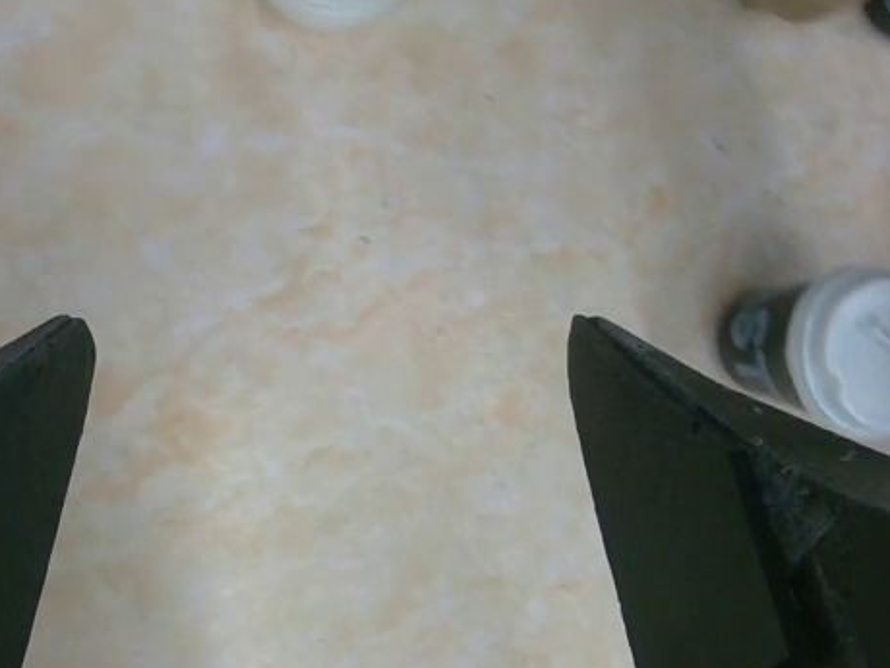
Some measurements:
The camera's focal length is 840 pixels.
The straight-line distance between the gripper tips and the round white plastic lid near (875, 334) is 39.9 cm.
